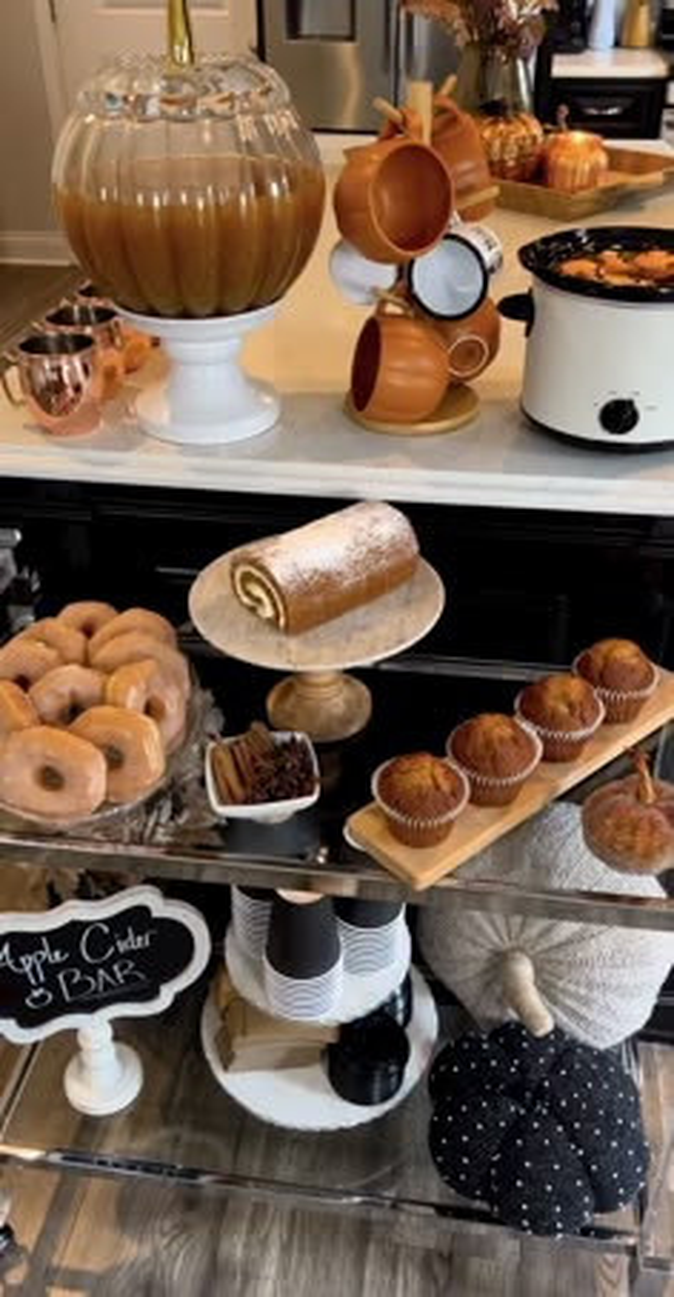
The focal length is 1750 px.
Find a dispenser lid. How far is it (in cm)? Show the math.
Position in the image: (184, 89)
Opposite edges: (81, 89), (287, 87)
Size in the image = sqrt((287 - 81)^2 + (89 - 87)^2) = 206 px
Actual size ≈ 19.0 cm
Depth = focal length * actual size / size in the image = 1750 * 19.0 / 206 = 161.4 cm
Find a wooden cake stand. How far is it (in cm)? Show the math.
Position in the image: (318, 647)
Opposite edges: (204, 638), (421, 638)
Size in the image = 421 - 204 = 217 px
Actual size ≈ 19.6 cm
Depth = focal length * actual size / size in the image = 1750 * 19.6 / 217 = 158.1 cm
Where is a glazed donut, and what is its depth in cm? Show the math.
Position in the image: (138, 652)
Opposite edges: (89, 647), (187, 664)
Size in the image = sqrt((187 - 89)^2 + (664 - 647)^2) = 99 px
Actual size ≈ 8.9 cm
Depth = focal length * actual size / size in the image = 1750 * 8.9 / 99 = 157.3 cm
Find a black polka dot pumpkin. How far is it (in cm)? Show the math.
Position in the image: (535, 1127)
Opposite edges: (432, 1067), (638, 1189)
Size in the image = sqrt((638 - 432)^2 + (1189 - 1067)^2) = 239 px
Actual size ≈ 24.6 cm
Depth = focal length * actual size / size in the image = 1750 * 24.6 / 239 = 180.1 cm
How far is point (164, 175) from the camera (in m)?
1.577
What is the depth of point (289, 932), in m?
1.772
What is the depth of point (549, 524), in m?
1.745
